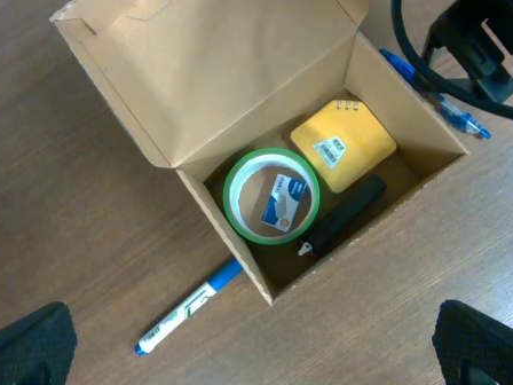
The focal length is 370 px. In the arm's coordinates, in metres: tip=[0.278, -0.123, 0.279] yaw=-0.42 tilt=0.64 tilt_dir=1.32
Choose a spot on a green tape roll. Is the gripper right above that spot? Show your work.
Green tape roll: pixel (270, 157)
Spot straight below the gripper: (292, 270)
Offset right in the image ≈ -0.019 m
Offset up in the image ≈ 0.108 m
Image right, in the arm's axes = (cos(yaw), sin(yaw)) = (cos(-0.42), sin(-0.42)) = (0.913, -0.408)
Image up, in the arm's axes = (-sin(yaw), cos(yaw)) = (0.408, 0.913)
Move = offset right * image right + offset up * image up = -0.019 * (0.913, -0.408) + 0.108 * (0.408, 0.913) = (0.027, 0.106) m
Target = tip + move = (0.278, -0.123) + (0.027, 0.106) = (0.305, -0.017) m
Length of the move = sqrt(0.027^2 + 0.106^2) = 0.109 m
Lined up (within 0.02 m)? 0.109 >= 0.02, so no
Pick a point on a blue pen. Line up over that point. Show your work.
Blue pen: pixel (186, 308)
Spot straight below the gripper: (292, 270)
Offset right in the image ≈ -0.105 m
Offset up in the image ≈ -0.039 m
Image right, in the arm's axes = (cos(yaw), sin(yaw)) = (cos(-0.42), sin(-0.42)) = (0.913, -0.408)
Image up, in the arm's axes = (-sin(yaw), cos(yaw)) = (0.408, 0.913)
Move = offset right * image right + offset up * image up = -0.105 * (0.913, -0.408) + (-0.039) * (0.408, 0.913) = (-0.112, 0.007) m
Target = tip + move = (0.278, -0.123) + (-0.112, 0.007) = (0.166, -0.116) m
Length of the move = sqrt((-0.112)^2 + 0.007^2) = 0.112 m
Already lined up (within 0.02 m)? 0.112 >= 0.02, so no
